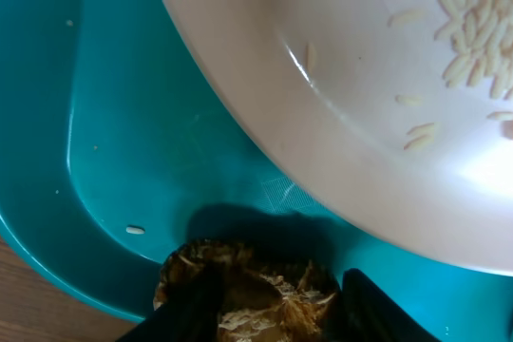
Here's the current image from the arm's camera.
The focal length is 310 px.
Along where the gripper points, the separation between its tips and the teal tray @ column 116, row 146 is 1.1 cm.
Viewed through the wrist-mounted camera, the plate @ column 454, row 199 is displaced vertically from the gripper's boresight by 2.9 cm up.
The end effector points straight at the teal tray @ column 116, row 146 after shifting 4.7 cm left and 4.0 cm up.
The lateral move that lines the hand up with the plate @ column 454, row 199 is 4.7 cm right.
